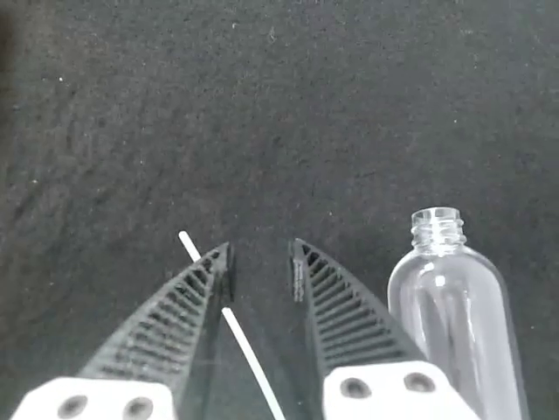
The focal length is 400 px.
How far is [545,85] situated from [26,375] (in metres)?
0.274

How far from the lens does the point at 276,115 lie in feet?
0.638

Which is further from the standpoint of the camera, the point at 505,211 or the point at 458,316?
the point at 505,211

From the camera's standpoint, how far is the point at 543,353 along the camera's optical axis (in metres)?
0.165

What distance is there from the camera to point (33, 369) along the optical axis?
0.516ft

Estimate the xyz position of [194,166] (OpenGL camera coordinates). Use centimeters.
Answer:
(-3.7, 1.9, -18.5)

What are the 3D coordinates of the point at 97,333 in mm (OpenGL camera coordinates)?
(-72, -52, -162)

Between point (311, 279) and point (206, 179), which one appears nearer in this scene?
point (311, 279)

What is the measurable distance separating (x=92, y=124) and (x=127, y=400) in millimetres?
152

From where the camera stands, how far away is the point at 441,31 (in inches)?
8.32

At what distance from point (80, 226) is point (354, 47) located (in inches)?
6.29

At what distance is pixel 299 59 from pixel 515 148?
4.52 inches

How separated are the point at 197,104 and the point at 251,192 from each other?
0.053 m

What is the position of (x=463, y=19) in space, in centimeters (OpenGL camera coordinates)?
(10.2, 10.1, -21.4)

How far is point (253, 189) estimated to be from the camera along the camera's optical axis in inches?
7.18

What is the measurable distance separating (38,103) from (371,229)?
0.558 feet

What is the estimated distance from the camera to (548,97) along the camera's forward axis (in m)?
0.201

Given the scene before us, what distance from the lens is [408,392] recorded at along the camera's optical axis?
7.4 centimetres

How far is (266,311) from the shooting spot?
0.167 meters

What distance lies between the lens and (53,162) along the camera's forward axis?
18.4 centimetres

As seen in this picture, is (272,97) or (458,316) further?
(272,97)
